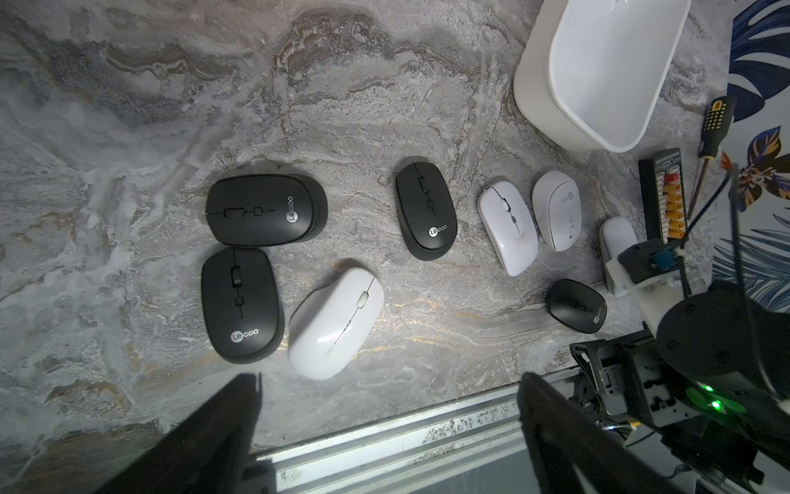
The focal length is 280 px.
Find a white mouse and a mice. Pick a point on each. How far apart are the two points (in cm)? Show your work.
White mouse: at (508, 223), depth ~ 31.6 cm
Mice: at (333, 321), depth ~ 25.3 cm
Difference across the image ~ 20.7 cm
Depth difference = 31.6 - 25.3 = 6.3 cm
Distance = sqrt(difference across the image**2 + depth difference**2) = sqrt(20.7**2 + 6.3**2) = 21.6 cm
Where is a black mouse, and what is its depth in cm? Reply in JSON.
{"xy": [261, 210], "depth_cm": 22.8}
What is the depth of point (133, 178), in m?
0.221
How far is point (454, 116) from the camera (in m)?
0.311
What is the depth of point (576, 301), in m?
0.349
